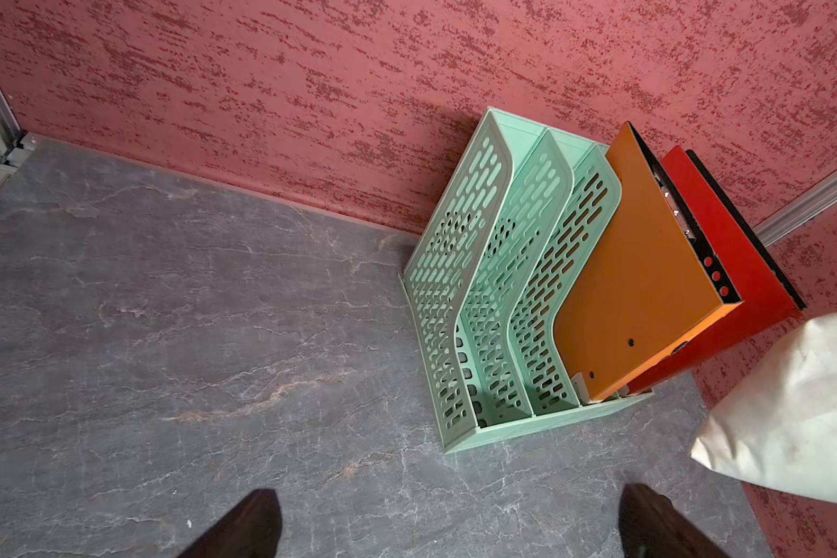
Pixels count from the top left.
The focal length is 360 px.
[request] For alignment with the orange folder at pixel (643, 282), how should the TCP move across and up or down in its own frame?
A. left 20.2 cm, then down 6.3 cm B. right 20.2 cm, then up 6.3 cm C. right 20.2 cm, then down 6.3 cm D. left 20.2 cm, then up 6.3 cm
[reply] C
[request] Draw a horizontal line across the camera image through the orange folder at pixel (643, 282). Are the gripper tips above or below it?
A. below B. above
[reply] A
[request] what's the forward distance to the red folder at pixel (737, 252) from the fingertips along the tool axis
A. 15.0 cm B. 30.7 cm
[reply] B
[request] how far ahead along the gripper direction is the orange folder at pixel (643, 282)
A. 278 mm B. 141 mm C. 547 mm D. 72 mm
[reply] A
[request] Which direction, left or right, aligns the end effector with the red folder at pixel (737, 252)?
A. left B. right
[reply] B
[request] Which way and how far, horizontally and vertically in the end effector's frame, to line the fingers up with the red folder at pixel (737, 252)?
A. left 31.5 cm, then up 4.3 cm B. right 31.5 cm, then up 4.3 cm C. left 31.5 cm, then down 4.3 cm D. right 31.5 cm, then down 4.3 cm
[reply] D
